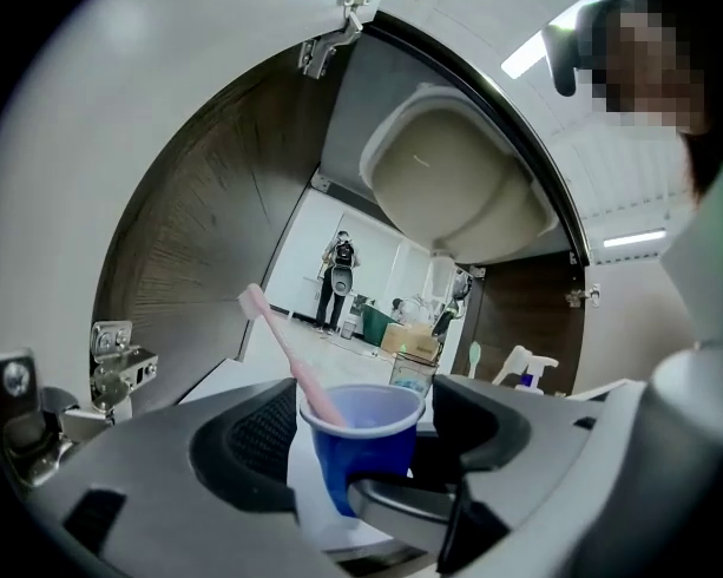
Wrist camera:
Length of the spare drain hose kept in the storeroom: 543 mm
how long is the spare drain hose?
The spare drain hose is 543 mm long.
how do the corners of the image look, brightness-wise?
mostly dark, vignetted
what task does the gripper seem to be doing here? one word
Tidying
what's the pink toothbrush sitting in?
in the blue cup
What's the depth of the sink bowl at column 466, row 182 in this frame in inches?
10.7 inches
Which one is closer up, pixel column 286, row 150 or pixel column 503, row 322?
Pixel column 286, row 150
